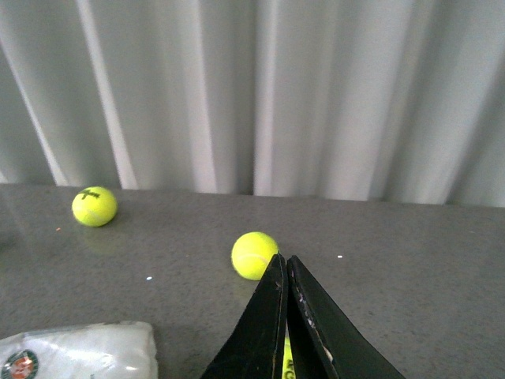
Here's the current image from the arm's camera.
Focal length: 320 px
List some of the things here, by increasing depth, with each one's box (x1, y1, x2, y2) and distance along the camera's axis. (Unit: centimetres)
- clear plastic bag: [0, 321, 158, 379]; 29.7 cm
- yellow tennis ball: [231, 231, 279, 280]; 42.2 cm
- yellow tennis ball: [72, 186, 118, 227]; 52.0 cm

